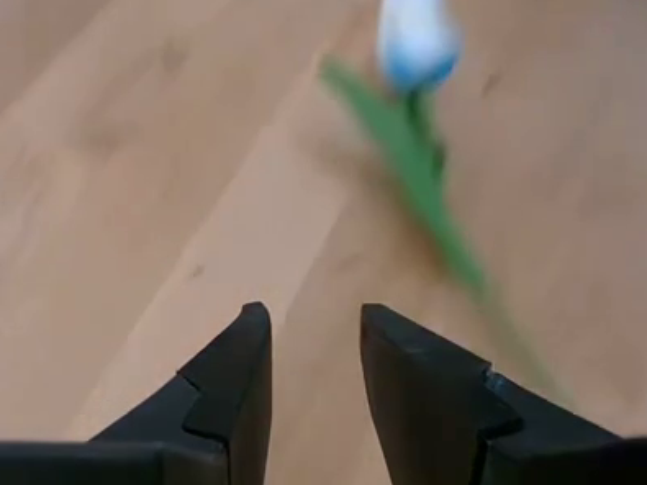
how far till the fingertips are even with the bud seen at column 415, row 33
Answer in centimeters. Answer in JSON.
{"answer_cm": 14.4}

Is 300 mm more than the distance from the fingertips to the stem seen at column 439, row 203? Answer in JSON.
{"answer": true}

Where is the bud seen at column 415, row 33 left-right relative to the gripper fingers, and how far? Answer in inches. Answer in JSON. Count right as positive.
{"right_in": 2.1}

